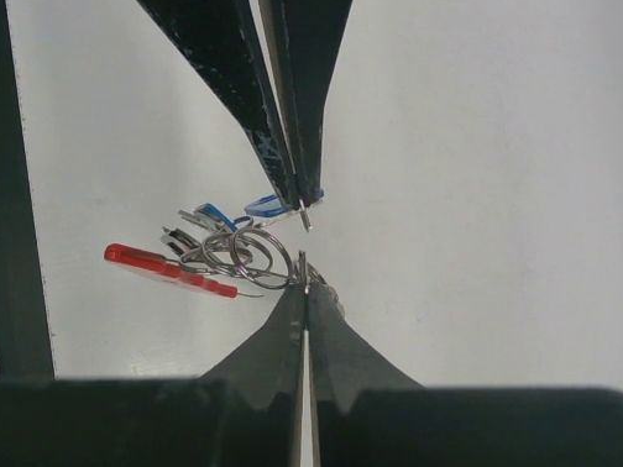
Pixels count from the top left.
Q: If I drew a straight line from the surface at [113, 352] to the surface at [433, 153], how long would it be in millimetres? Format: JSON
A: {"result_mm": 330}
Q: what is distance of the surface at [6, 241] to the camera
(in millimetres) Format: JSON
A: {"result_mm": 323}
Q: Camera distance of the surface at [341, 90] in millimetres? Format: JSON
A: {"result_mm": 434}
